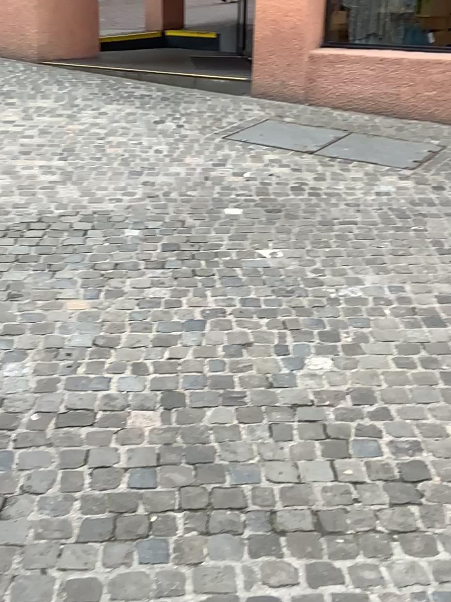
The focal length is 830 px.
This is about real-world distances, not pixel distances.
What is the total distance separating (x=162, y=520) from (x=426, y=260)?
205 centimetres

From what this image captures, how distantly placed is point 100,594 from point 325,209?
2807 mm

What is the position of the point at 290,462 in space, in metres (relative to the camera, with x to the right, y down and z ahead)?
(0.19, 0.48, 2.45)

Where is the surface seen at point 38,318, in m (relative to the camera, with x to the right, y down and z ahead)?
(-0.74, 0.07, 3.25)

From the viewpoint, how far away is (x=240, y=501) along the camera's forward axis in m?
2.29

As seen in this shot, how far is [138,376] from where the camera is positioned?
9.41 feet

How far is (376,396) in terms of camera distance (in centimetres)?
276

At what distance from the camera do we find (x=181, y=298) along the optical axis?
3.40 metres

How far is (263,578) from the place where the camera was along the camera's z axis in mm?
2012

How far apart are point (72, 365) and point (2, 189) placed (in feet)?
6.66

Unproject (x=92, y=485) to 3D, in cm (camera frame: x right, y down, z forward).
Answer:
(-38, 52, 235)

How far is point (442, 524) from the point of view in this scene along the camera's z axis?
219cm

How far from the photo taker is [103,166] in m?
5.01

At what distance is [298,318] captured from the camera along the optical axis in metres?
3.25

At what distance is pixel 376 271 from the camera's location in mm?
3646
